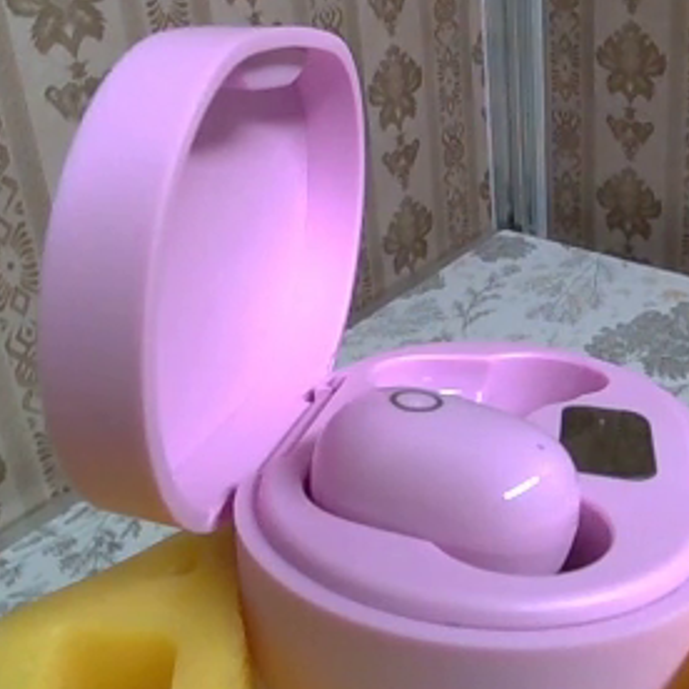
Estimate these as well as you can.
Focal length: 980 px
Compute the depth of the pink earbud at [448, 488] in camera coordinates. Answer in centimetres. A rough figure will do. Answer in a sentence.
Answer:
From where the picture was taken, the pink earbud at [448, 488] is about 7 centimetres away.
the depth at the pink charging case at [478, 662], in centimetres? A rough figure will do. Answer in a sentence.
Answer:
The pink charging case at [478, 662] sits 6 centimetres from the camera.
